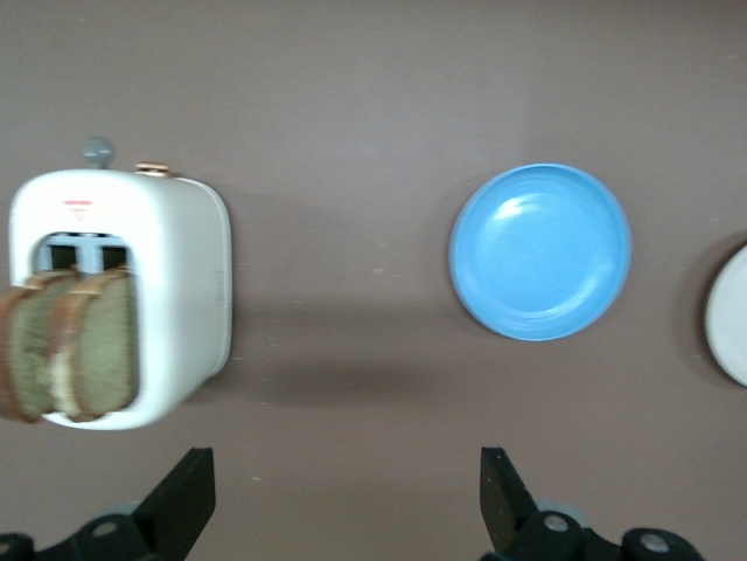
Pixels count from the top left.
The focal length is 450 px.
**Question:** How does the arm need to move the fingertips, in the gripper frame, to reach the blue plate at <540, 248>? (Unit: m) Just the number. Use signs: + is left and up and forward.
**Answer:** [-0.198, 0.073, 0.362]

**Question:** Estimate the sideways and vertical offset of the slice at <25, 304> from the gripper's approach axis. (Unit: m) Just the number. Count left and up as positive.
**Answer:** [0.239, 0.035]

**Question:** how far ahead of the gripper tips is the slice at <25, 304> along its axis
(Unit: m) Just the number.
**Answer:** 0.156

